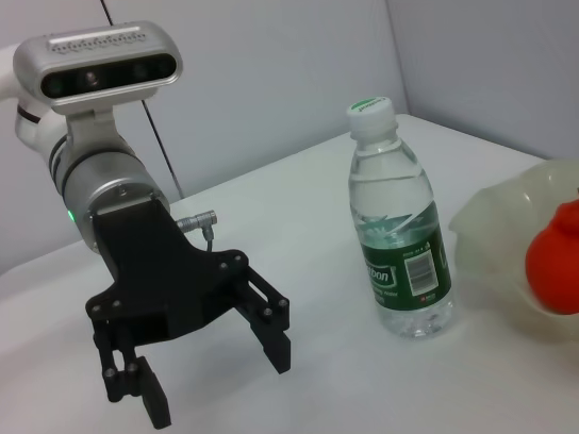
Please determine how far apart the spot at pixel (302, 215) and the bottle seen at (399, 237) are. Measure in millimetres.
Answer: approx. 296 millimetres
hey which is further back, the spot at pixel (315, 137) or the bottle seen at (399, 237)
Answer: the spot at pixel (315, 137)
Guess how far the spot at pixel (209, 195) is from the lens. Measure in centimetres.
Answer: approx. 87.6 centimetres
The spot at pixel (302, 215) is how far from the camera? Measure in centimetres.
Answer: approx. 73.4 centimetres
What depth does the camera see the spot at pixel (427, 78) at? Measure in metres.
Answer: approx. 0.875 metres
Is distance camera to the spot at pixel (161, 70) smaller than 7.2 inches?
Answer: no
